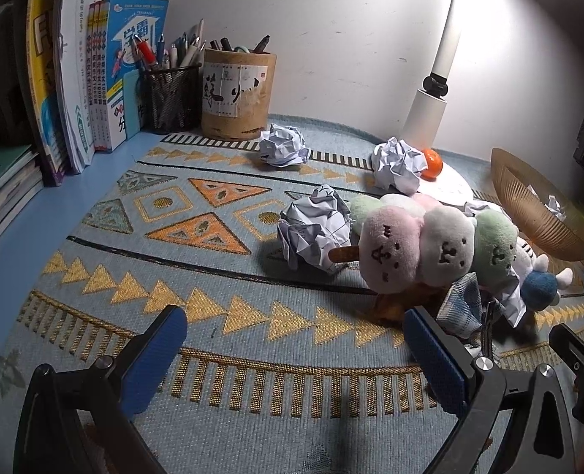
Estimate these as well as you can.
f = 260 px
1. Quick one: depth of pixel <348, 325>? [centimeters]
Around 16 centimeters.
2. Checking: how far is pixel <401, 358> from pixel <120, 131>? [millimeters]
roughly 400 millimeters
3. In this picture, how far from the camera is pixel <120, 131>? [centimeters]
Roughly 28 centimeters from the viewpoint.
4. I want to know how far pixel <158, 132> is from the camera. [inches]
13 inches.
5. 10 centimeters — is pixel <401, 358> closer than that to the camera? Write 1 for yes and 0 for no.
0
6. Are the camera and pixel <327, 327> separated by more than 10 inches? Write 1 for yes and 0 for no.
0
